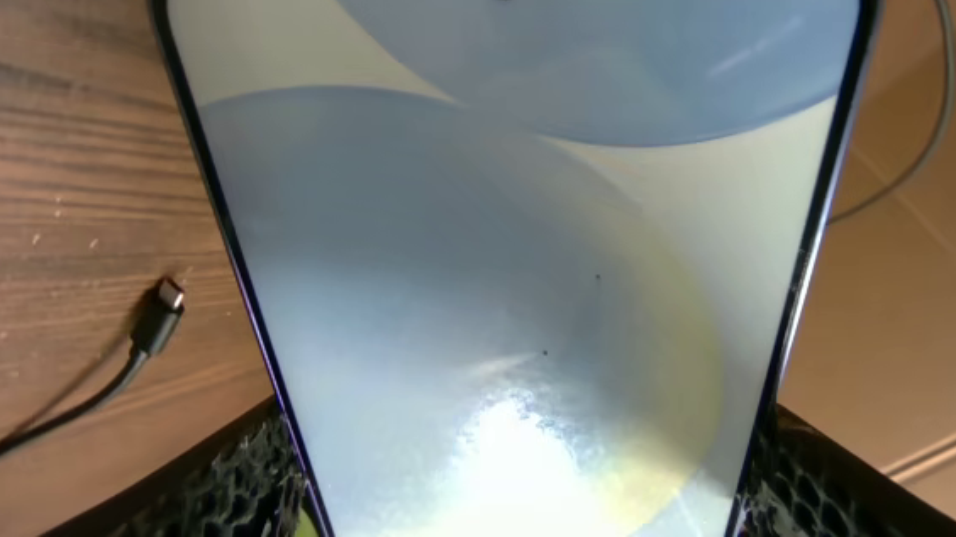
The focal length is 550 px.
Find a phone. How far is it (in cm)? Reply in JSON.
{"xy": [517, 116], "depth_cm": 6.4}
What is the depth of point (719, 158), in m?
0.066
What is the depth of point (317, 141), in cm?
6.6
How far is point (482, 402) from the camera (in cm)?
8.5
